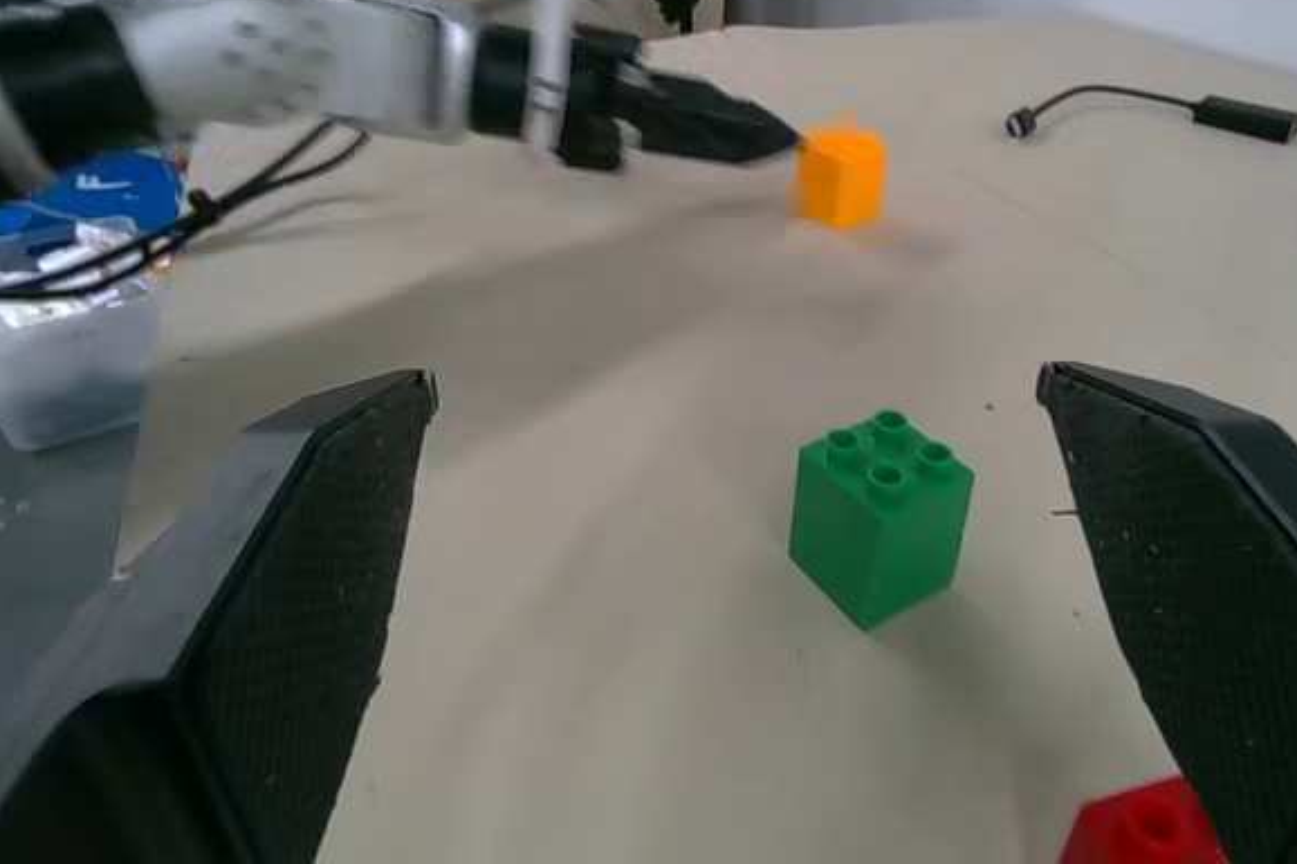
Checking: how far is the green cube from my camera right now in inches? Leave out the unit.
8.0

Tell me if the green cube would slide into a 4.9 inches opening without touching the sides. True or false?
true

